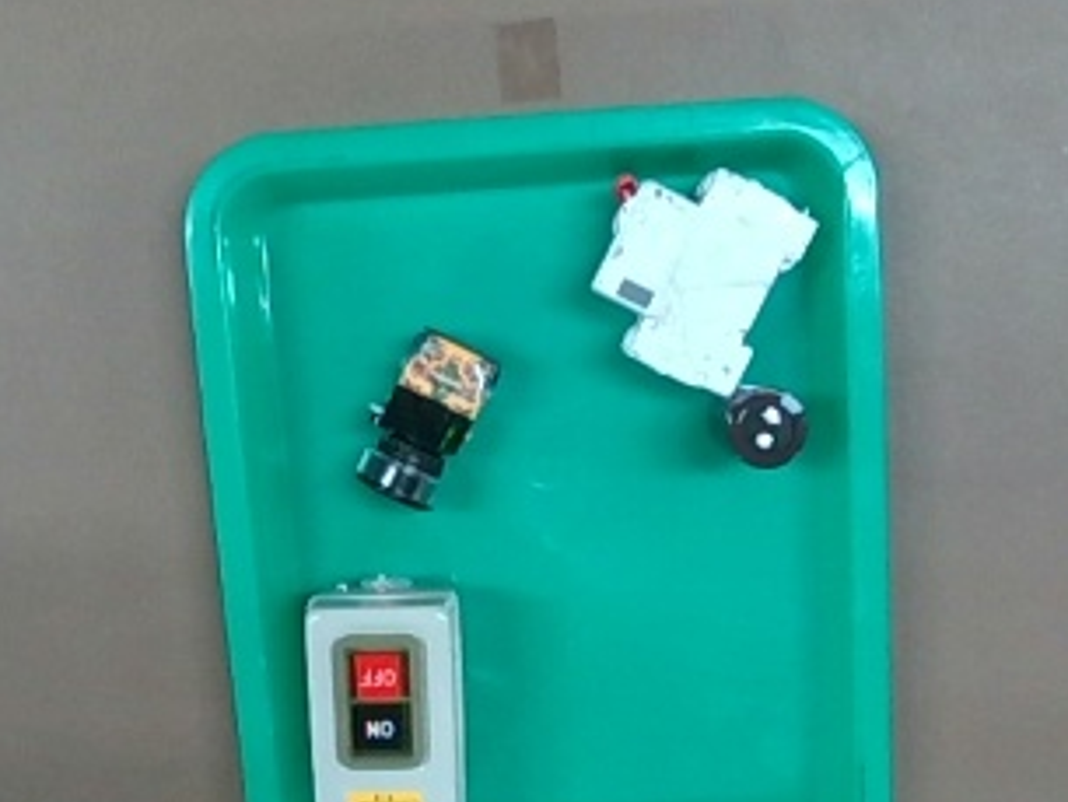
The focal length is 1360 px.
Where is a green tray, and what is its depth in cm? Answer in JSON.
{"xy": [674, 604], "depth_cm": 56.5}
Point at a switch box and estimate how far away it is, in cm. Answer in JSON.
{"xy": [383, 663], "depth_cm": 51.6}
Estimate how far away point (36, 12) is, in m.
0.521
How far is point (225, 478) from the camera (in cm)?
52.8
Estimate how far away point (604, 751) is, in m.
0.578
